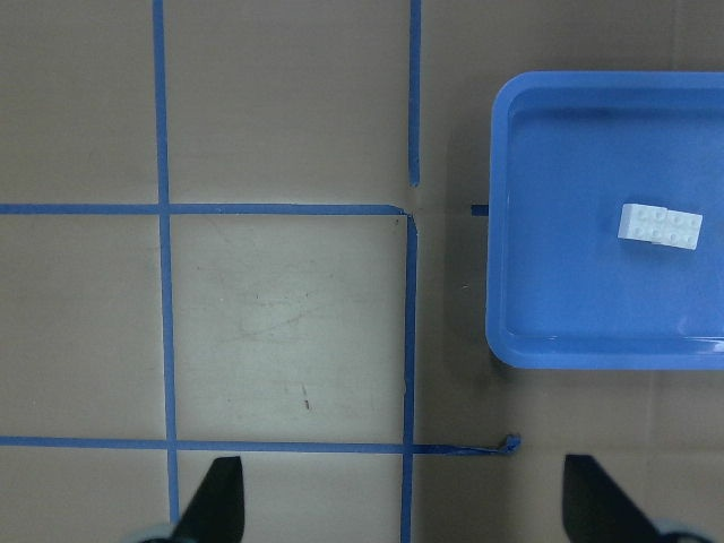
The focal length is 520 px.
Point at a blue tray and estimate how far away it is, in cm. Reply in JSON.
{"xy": [589, 141], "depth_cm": 49.2}
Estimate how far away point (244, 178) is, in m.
0.51
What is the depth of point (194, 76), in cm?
49.7
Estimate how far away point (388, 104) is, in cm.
49.5
